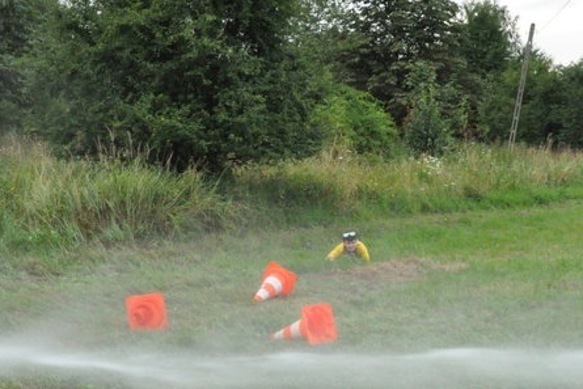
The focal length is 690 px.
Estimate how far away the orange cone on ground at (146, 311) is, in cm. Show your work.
Endpoints: (126, 311), (166, 311)
Real size ~ 26.8 cm
Apparent size = 166 - 126 = 40 px
Distance = focal length * real size / apparent size = 690 * 26.8 / 40 = 462.3 cm
